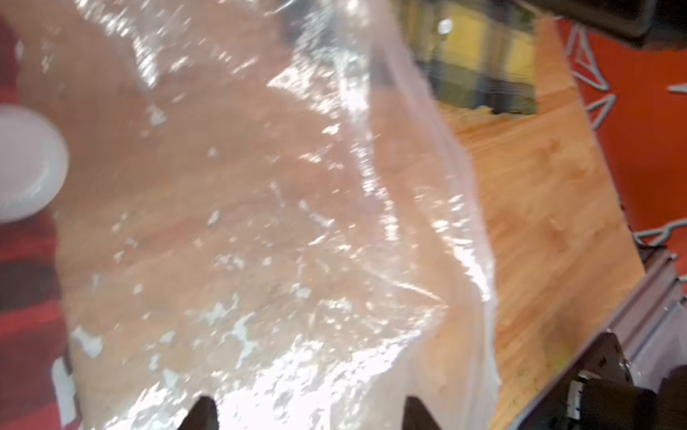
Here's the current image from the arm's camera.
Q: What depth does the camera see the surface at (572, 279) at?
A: 49.1 centimetres.
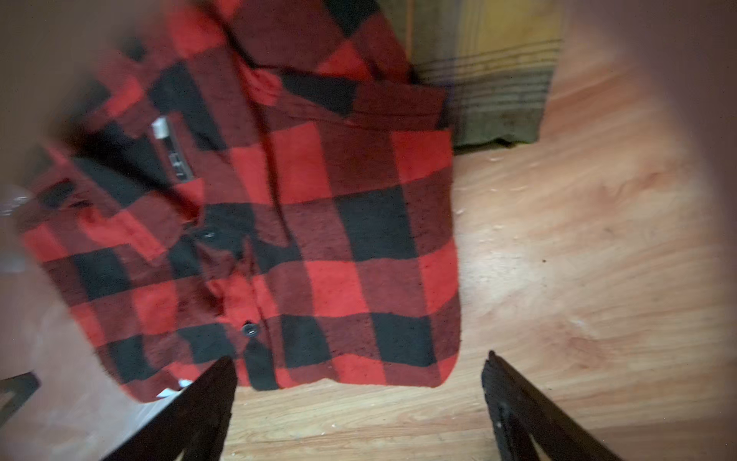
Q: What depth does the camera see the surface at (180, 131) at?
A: 14.9 centimetres.
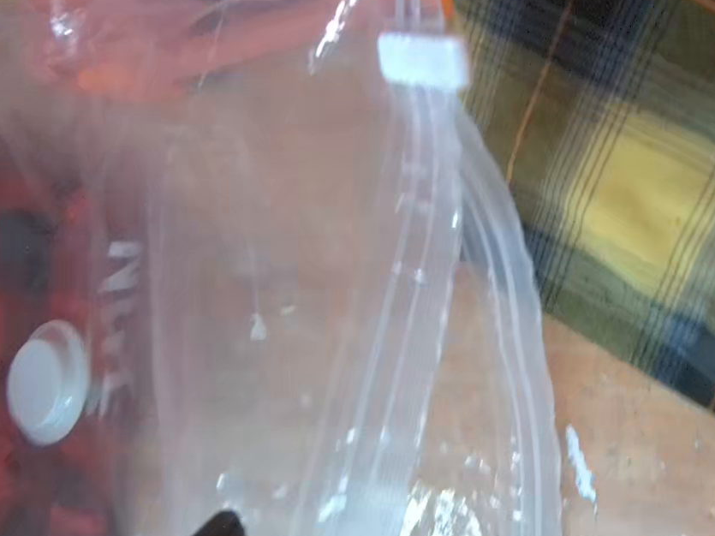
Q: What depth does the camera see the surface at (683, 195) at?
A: 17.9 centimetres.
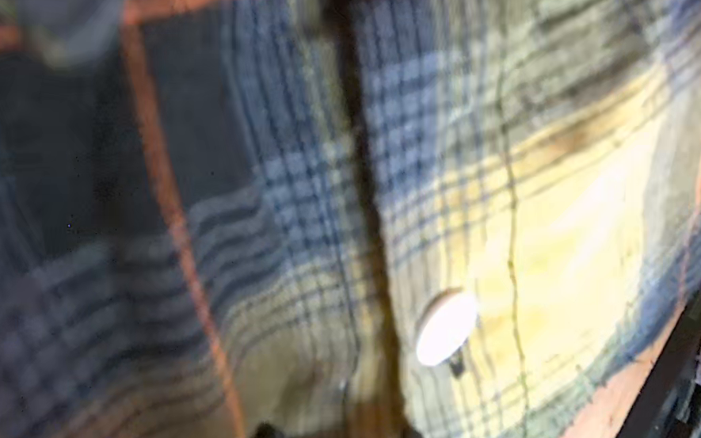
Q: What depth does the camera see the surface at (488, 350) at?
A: 11.8 centimetres.
